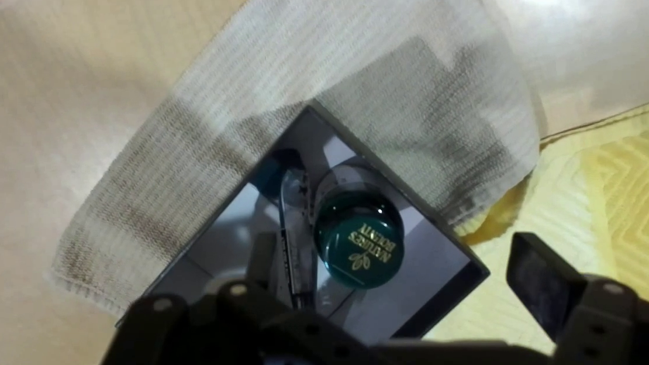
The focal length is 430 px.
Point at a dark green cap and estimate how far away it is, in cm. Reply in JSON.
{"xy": [363, 240], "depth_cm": 20.5}
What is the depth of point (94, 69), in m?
0.30
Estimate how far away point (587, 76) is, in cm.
28.9
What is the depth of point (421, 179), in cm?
30.8
